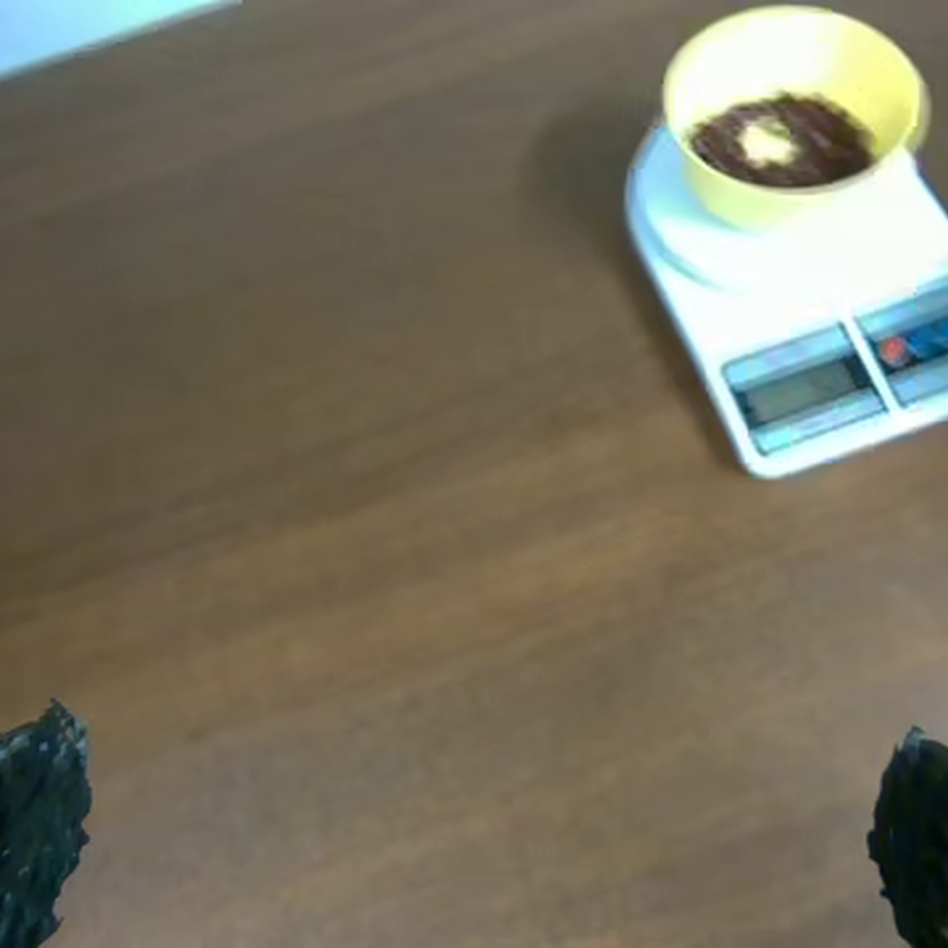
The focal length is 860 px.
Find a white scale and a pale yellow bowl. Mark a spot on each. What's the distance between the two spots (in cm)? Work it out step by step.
White scale: at (849, 327), depth ≈ 42.9 cm
Pale yellow bowl: at (772, 51), depth ≈ 44.0 cm
Offset across the image ≈ 14.9 cm
Depth offset = 44.0 − 42.9 = 1.1 cm
Total distance = √(offset across the image² + depth offset²) = √(14.9² + 1.1²) = 14.9 cm
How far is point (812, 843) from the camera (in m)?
0.358
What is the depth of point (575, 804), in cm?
37.5
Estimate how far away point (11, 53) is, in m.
0.604
